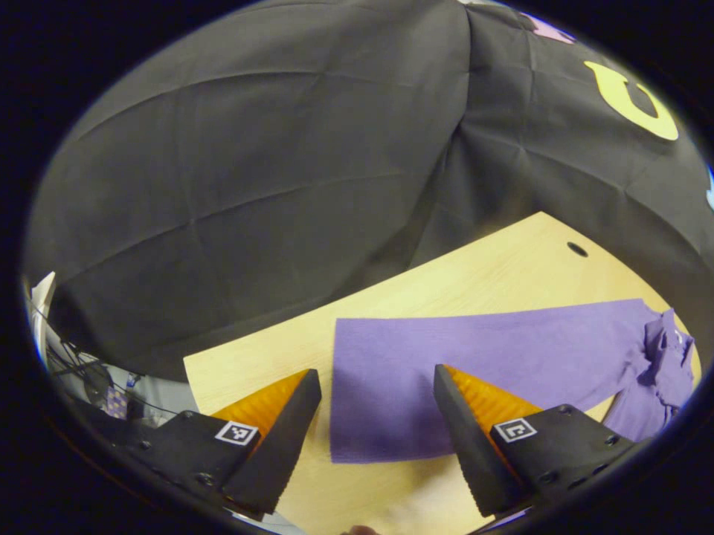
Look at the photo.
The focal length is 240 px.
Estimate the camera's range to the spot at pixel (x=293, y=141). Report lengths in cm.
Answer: Roughly 55.2 centimeters
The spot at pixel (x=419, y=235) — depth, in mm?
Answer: Roughly 1052 millimeters
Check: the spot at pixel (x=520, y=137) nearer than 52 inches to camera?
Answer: Yep
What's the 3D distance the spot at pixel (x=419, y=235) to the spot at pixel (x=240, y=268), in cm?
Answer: Roughly 76.3 centimeters
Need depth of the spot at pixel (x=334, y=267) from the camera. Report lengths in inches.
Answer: Roughly 35.8 inches
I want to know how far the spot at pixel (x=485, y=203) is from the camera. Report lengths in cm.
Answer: Roughly 85.2 centimeters
